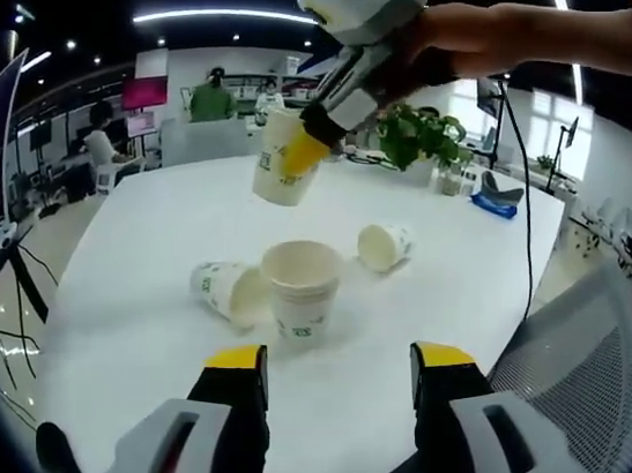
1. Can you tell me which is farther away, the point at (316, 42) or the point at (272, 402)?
the point at (316, 42)
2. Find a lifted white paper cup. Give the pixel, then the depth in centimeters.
(282, 160), 20.3 centimeters
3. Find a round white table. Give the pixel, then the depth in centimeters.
(135, 302), 27.5 centimeters
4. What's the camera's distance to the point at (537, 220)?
about 64.5 centimeters
